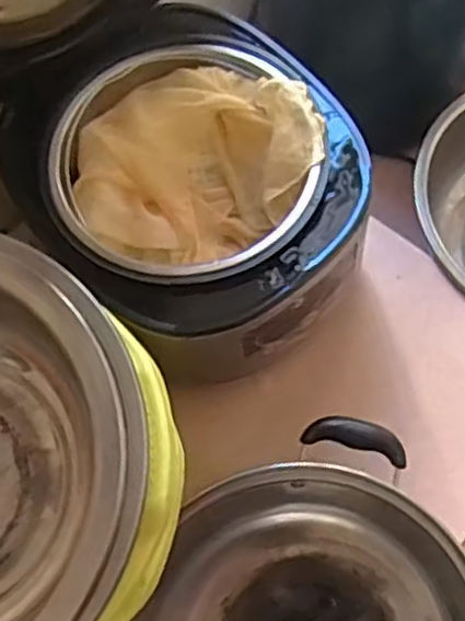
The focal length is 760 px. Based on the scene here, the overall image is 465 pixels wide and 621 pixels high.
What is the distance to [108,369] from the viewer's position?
453 mm

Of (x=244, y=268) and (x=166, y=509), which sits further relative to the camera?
(x=244, y=268)

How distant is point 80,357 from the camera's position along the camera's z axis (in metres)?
0.460

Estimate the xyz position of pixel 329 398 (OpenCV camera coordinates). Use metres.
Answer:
(0.086, 0.077, 0.657)

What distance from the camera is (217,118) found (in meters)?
0.575

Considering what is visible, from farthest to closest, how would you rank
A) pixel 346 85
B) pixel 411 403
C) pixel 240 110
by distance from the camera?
pixel 346 85 > pixel 411 403 > pixel 240 110

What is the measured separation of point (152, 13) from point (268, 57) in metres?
0.100

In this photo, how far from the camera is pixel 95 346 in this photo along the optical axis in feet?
1.498

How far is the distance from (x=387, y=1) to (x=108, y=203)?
13.13 inches

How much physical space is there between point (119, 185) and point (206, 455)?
0.238 metres

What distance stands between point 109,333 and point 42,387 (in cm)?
9.7

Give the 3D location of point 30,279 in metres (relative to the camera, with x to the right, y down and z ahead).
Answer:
(-0.120, -0.018, 0.468)

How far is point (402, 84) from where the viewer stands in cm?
81.2

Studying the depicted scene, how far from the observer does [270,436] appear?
657 millimetres

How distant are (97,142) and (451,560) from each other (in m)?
0.398

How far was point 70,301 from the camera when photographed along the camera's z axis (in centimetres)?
46.7

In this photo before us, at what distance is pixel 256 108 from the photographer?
57.9 cm

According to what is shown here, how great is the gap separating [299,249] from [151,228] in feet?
0.374

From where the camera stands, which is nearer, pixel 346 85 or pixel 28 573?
pixel 28 573

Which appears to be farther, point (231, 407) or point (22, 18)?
point (231, 407)

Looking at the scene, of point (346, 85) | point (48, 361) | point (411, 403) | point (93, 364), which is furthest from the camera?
point (346, 85)

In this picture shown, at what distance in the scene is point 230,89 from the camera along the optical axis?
583mm

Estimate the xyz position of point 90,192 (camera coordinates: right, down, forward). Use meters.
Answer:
(-0.104, -0.087, 0.578)
